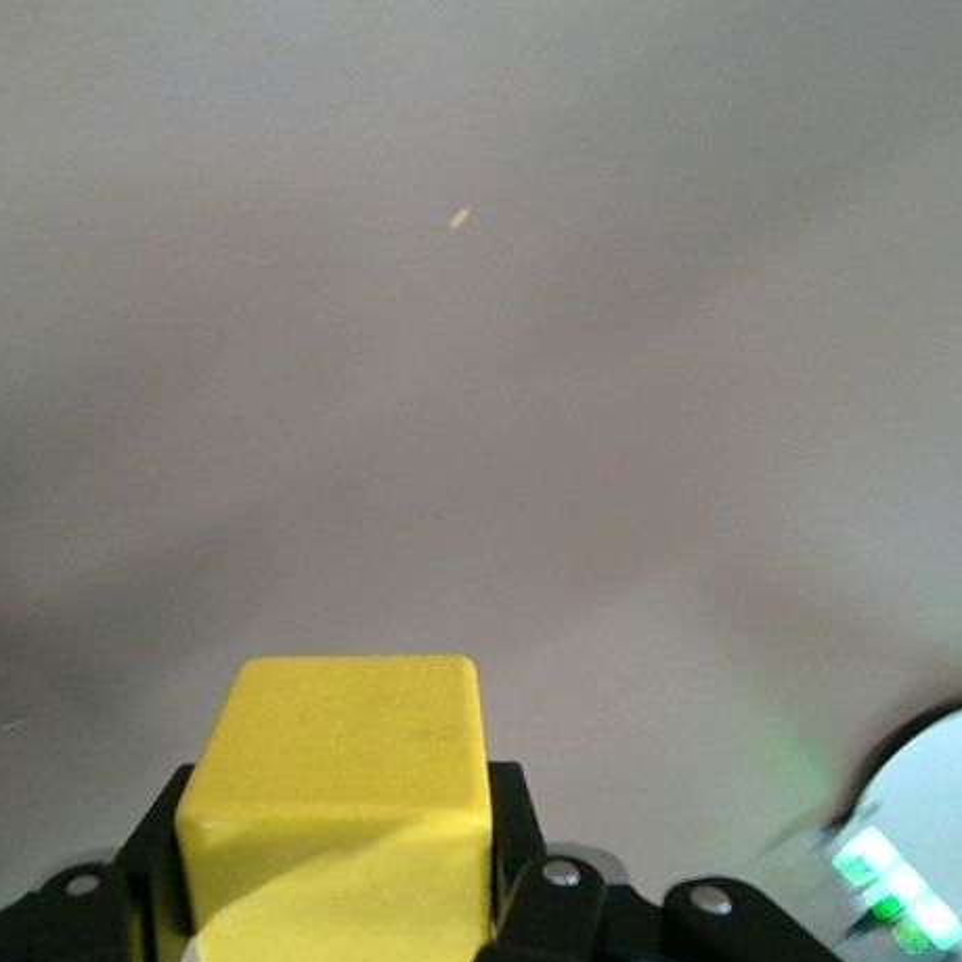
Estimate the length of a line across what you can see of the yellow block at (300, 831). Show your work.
Actual size ≈ 4.7 cm
Opposite edges: (177, 831), (491, 831)
Size in pixels = 491 − 177 = 314 px
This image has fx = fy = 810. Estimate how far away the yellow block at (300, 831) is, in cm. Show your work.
Depth = focal length × actual size / size in pixels = 810 × 4.7 / 314 = 12.1 cm
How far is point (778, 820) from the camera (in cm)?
55.8
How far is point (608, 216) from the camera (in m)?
0.33
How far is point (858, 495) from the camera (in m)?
0.43
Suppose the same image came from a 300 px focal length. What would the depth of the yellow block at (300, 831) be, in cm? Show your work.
Depth = focal length × actual size / size in pixels = 300 × 4.7 / 314 = 4.5 cm
